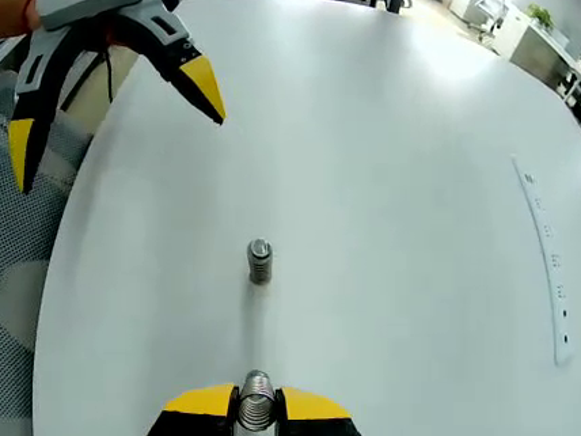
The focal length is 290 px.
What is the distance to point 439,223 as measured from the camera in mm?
265

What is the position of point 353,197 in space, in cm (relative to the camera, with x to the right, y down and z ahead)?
(5.9, -2.0, 26.6)

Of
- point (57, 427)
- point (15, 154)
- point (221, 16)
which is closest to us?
point (15, 154)

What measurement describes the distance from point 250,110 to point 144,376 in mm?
284

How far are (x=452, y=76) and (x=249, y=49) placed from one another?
14.02 inches

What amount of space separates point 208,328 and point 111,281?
0.309 feet

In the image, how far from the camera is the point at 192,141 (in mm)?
279

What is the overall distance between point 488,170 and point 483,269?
14.7 centimetres

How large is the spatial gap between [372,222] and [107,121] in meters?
0.322

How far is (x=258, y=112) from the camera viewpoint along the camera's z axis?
1.008 feet

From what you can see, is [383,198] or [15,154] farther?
[383,198]

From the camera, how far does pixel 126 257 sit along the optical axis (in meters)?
0.216

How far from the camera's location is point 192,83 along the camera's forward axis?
0.533 ft

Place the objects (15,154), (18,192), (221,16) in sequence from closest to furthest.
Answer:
1. (15,154)
2. (18,192)
3. (221,16)

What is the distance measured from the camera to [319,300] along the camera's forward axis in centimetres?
21.8

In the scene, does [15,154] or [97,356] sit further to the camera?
[97,356]

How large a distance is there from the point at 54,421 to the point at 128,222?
203mm

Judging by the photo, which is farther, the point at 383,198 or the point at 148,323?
the point at 383,198

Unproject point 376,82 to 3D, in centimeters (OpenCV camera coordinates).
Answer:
(12.6, -19.2, 36.4)

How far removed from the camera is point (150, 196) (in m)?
0.245

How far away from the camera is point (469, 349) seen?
21.0cm

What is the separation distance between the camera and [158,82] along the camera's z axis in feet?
1.073

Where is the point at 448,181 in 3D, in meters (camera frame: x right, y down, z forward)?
(0.182, -0.046, 0.294)
